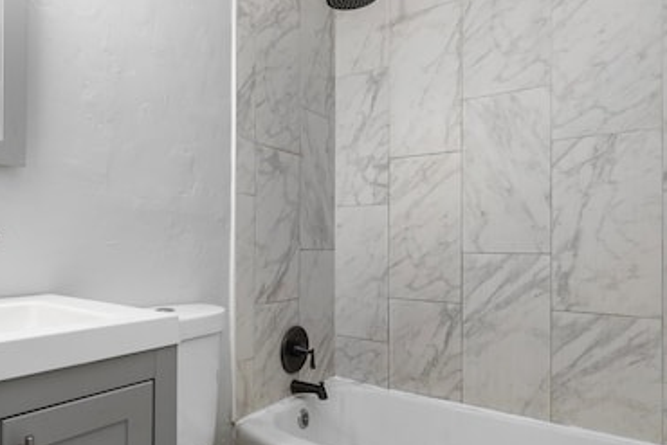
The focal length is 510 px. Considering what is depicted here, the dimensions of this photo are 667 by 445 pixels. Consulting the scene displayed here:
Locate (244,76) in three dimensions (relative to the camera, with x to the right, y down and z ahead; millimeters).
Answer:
(-338, -541, 1886)

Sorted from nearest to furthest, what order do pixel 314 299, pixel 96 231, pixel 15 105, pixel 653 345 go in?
pixel 15 105 → pixel 96 231 → pixel 653 345 → pixel 314 299

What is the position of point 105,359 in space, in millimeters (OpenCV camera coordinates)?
(-377, 227, 794)

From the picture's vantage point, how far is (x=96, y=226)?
4.40 ft

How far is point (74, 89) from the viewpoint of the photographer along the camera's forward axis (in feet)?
4.22

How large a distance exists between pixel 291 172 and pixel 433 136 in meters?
0.59

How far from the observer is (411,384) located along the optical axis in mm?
2194

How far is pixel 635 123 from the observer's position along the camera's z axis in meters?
1.87

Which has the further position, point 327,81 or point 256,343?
point 327,81

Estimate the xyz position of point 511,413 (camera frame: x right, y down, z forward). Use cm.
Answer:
(64, 71, 202)

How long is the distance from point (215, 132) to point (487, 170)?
104cm

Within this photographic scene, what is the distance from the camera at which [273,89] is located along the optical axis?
2036 millimetres

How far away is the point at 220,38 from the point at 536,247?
1363mm

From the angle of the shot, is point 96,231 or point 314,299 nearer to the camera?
point 96,231

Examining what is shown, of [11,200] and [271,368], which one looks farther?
[271,368]

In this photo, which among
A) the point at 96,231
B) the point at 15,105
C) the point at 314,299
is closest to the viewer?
the point at 15,105

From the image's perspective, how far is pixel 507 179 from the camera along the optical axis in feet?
6.72

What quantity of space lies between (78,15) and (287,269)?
120 cm

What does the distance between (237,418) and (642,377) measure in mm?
1350

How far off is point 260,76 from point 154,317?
1310 millimetres

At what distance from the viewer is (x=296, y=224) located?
7.08 ft

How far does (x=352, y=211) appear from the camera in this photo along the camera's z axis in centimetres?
236

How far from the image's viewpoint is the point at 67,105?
49.9 inches
